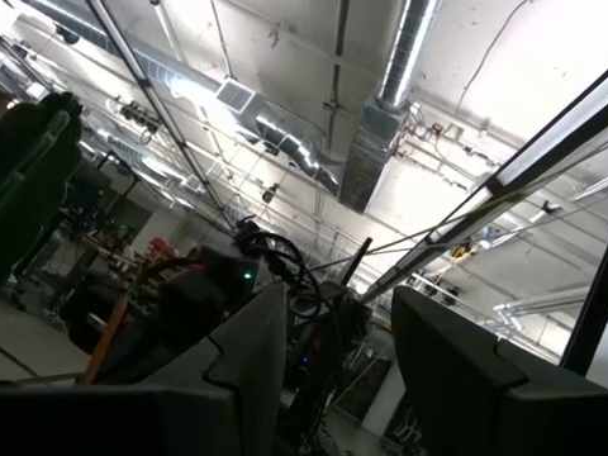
The point at (274, 69) and the point at (219, 189): which is further from the camera?
=> Looks like the point at (219, 189).
Depth difference? the point at (90, 207) vs. the point at (447, 398). Measure in centimeters.
=> The point at (90, 207) sits 425cm further back.
Tell me how far into the scene the point at (313, 413) sits, measured from the camera. Measure in centimeters.
=> It's about 76cm away.
